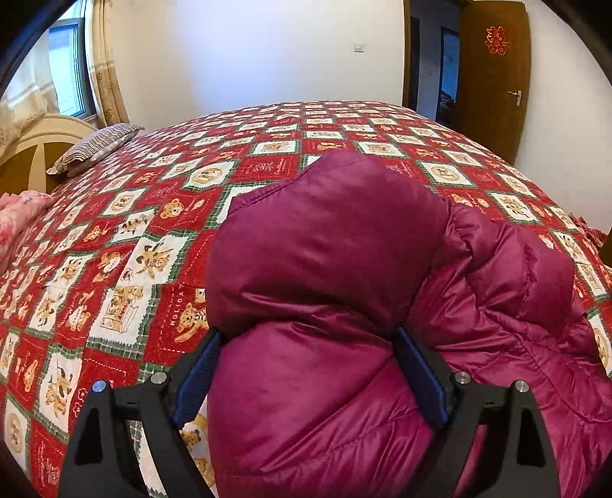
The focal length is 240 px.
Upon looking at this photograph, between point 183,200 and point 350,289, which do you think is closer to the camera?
point 350,289

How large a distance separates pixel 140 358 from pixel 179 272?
0.08m

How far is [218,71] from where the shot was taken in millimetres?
1315

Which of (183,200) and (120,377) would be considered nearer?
(120,377)

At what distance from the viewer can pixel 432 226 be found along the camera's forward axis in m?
0.10

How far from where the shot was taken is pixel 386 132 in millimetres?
494

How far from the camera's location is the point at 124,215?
0.28 meters

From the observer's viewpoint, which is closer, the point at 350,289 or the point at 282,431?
the point at 282,431

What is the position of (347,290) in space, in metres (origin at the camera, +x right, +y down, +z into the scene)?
(0.016, 0.011, 0.095)

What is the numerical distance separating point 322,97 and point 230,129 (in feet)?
4.93

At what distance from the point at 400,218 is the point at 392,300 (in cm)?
3.7

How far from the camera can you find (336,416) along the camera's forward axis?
0.236ft

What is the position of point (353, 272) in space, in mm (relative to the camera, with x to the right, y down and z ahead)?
(18, 3, 96)

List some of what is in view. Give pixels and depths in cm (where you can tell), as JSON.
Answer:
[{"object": "brown door", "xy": [493, 77]}, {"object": "magenta puffer jacket", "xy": [337, 245], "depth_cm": 9.5}, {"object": "striped pillow", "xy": [96, 148]}, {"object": "red teddy-bear quilt", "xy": [134, 238], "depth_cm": 23.7}, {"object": "cream headboard", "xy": [34, 146]}]

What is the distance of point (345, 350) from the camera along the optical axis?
0.09m

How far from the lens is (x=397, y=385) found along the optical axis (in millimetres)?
82

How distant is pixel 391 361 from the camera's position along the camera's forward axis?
9.5cm
